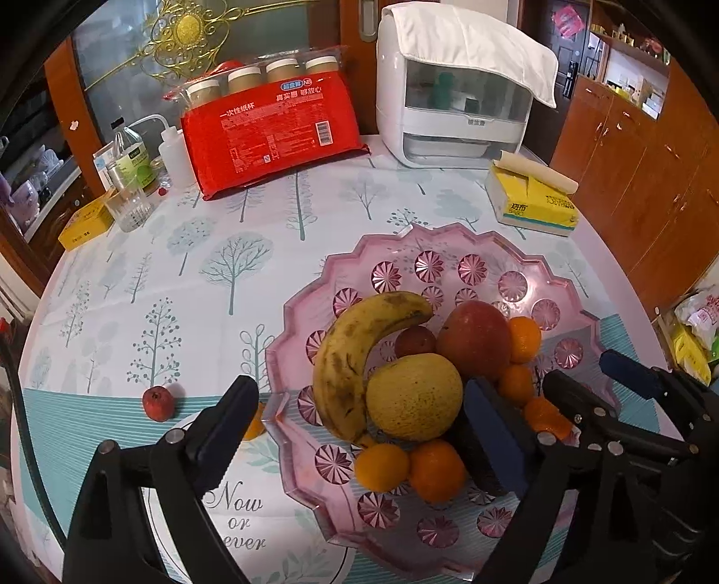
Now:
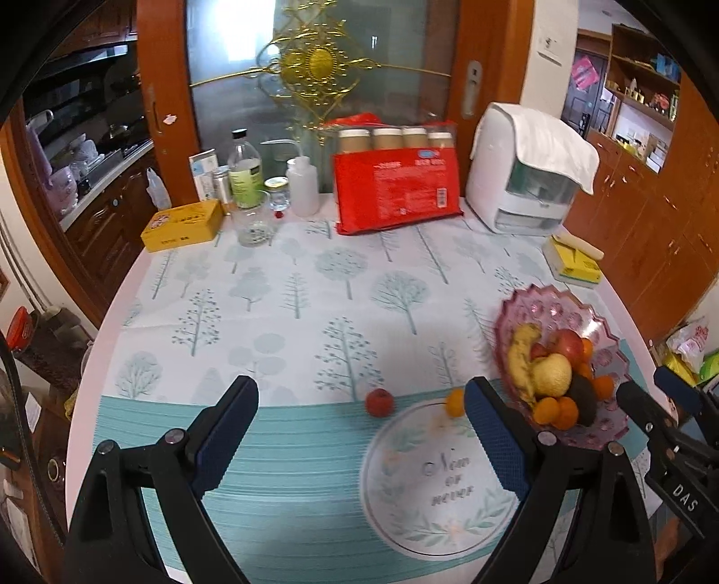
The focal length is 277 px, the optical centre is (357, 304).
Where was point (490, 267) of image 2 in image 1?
[383, 211]
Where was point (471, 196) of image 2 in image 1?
[381, 130]
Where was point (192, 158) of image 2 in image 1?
[95, 155]
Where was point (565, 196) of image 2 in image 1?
[515, 110]
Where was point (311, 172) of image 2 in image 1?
[179, 140]
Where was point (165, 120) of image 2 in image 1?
[71, 127]
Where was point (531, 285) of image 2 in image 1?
[415, 228]
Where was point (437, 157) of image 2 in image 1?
[308, 86]
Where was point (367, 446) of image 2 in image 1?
hidden
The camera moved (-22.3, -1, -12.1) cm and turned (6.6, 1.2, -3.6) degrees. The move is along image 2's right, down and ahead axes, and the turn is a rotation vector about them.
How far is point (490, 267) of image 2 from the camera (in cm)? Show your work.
Same point in image 1: (383, 211)
Lens distortion: too large to triangulate
Estimated depth: about 48.9 cm
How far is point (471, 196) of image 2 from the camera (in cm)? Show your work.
Same point in image 1: (381, 130)
Lens distortion: too large to triangulate
Estimated depth: about 59.3 cm
